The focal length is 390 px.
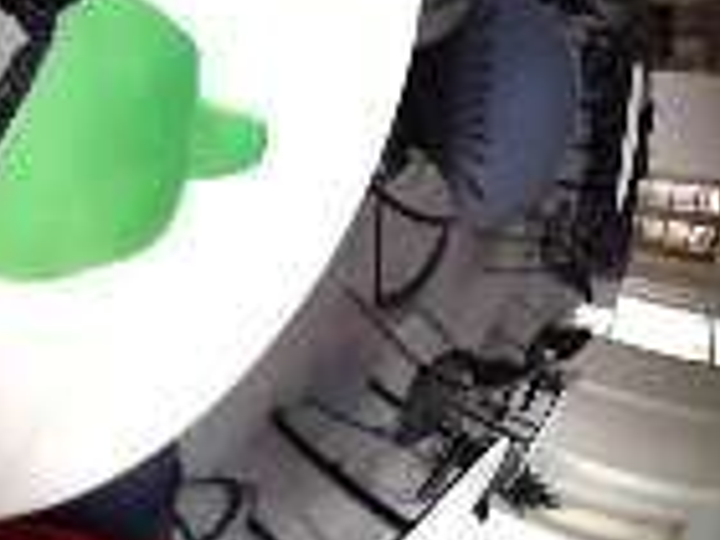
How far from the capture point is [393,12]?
31.4cm

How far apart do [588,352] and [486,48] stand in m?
6.45

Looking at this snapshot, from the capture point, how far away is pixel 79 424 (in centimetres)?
26.0

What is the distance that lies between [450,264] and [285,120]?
94.50 inches

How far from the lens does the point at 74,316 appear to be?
22.8cm

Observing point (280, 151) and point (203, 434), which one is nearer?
point (280, 151)

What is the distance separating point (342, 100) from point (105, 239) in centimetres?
24.5

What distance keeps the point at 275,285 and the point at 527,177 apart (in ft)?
2.22

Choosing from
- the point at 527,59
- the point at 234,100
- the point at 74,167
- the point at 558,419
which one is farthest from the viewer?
the point at 558,419

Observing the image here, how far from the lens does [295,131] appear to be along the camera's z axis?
0.956ft

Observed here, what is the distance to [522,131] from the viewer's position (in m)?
0.77

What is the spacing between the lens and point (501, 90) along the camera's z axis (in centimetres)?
73.3

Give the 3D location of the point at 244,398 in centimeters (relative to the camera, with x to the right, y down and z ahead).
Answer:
(-48.9, 60.3, 175.8)

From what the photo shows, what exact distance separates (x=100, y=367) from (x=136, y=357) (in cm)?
2.8

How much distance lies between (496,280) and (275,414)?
2.08m

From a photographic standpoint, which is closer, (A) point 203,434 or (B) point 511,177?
(B) point 511,177

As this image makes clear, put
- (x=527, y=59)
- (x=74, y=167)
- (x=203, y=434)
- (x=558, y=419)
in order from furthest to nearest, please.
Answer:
(x=558, y=419), (x=203, y=434), (x=527, y=59), (x=74, y=167)

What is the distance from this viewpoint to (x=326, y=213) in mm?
346

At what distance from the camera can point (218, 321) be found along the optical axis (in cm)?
31.0

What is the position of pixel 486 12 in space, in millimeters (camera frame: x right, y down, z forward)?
(279, -489, 656)

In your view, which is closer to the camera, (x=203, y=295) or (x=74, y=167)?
(x=74, y=167)

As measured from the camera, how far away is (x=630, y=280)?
522.3 centimetres

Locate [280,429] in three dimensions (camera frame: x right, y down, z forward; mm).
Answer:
(-338, 763, 1837)
